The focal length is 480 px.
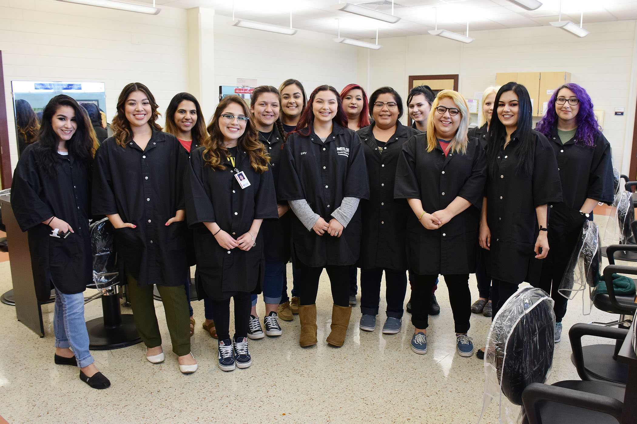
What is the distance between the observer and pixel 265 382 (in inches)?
96.7

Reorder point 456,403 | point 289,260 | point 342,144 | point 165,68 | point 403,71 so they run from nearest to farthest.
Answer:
point 456,403 < point 342,144 < point 289,260 < point 165,68 < point 403,71

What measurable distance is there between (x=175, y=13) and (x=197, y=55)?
2.23 ft

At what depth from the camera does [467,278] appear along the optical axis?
2.69 metres

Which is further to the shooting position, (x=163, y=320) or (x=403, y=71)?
(x=403, y=71)

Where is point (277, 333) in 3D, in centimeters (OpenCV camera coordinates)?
(-25, 75, 297)

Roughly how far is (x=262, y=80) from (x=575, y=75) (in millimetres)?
5431

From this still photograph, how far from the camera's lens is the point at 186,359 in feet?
8.39

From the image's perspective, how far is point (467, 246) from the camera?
2596 mm

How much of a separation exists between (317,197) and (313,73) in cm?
737

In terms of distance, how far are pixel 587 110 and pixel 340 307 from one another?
177 centimetres

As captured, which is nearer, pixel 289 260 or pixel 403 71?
pixel 289 260

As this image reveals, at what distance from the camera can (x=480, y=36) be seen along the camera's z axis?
911 centimetres

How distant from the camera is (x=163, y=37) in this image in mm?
7086

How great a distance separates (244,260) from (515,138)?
1.53 m

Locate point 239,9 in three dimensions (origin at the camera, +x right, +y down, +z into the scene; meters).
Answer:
(-1.21, -3.11, 7.34)

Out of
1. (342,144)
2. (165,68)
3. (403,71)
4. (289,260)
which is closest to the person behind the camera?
(342,144)

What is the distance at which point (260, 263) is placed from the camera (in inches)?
102

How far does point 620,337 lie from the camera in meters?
1.60

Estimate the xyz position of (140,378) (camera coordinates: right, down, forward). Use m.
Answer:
(-0.92, 0.87, 2.48)

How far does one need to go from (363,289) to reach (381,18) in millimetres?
4694

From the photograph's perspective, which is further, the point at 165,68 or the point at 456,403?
the point at 165,68

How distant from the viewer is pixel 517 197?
2451mm
